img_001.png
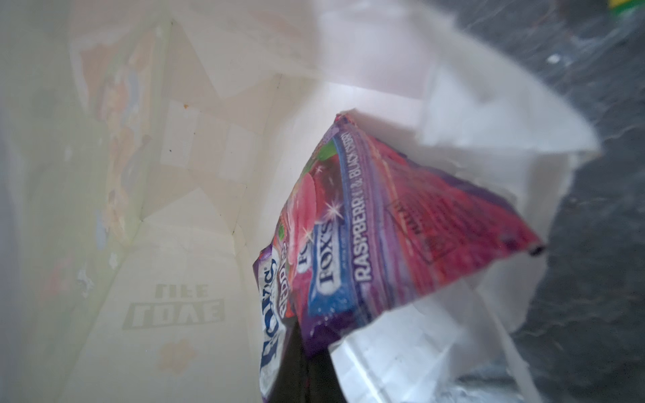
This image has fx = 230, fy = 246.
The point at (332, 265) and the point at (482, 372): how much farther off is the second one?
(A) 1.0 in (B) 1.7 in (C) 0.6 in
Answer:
A
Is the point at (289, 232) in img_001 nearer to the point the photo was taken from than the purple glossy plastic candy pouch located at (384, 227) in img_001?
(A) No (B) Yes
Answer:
A
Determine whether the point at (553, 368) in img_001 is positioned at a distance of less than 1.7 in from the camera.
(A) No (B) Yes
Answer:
A
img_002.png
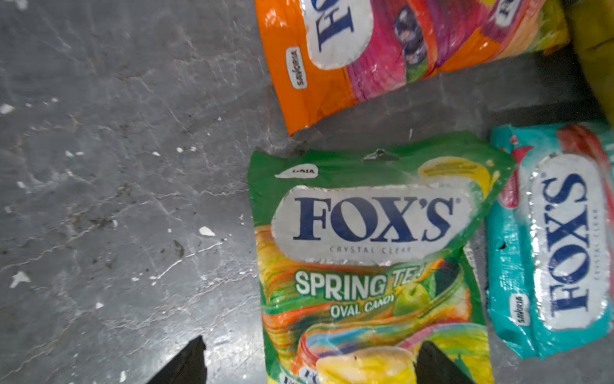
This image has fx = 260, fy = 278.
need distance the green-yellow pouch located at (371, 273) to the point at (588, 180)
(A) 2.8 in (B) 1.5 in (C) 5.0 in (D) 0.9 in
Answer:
C
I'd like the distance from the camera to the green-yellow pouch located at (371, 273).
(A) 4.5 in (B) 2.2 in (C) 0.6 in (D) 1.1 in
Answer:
A
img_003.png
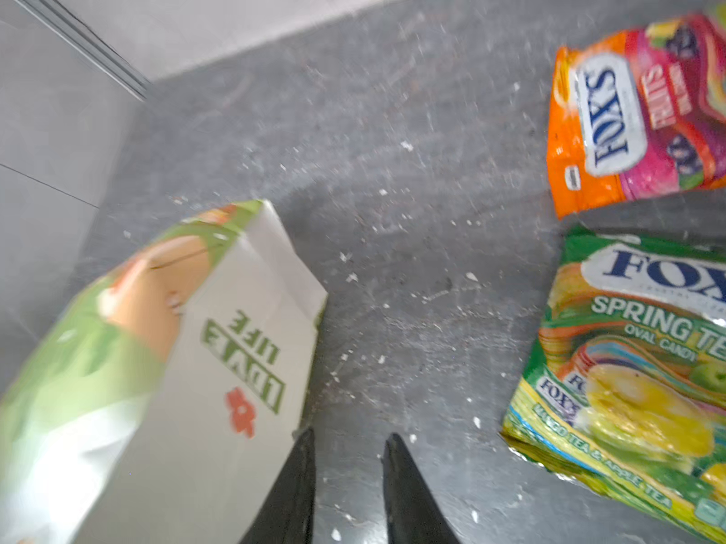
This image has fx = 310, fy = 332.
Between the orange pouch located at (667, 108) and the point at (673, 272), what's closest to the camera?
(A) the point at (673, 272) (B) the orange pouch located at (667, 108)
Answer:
A
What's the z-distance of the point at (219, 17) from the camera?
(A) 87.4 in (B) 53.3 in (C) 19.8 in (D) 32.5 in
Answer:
C
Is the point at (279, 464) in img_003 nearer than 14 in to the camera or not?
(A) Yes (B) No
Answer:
A
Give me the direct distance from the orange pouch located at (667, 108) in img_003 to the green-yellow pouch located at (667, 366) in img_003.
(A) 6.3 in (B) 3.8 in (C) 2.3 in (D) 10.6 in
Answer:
A
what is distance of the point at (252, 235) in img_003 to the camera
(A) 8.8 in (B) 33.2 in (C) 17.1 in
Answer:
A
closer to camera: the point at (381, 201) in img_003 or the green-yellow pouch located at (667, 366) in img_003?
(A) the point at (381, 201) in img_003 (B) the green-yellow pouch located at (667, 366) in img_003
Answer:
B
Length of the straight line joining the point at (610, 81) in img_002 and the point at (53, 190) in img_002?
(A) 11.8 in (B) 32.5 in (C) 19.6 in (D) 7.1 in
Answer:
A
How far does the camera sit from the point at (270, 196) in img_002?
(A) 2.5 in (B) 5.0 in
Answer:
B
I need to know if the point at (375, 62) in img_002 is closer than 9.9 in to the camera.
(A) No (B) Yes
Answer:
B
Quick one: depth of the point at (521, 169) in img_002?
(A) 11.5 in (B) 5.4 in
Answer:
B
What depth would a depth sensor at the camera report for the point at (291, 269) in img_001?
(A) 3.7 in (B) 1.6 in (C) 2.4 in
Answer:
A
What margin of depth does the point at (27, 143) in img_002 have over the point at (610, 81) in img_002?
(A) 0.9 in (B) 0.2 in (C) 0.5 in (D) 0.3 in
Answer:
A
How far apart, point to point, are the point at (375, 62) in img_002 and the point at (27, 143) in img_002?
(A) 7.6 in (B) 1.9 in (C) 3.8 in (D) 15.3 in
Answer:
A
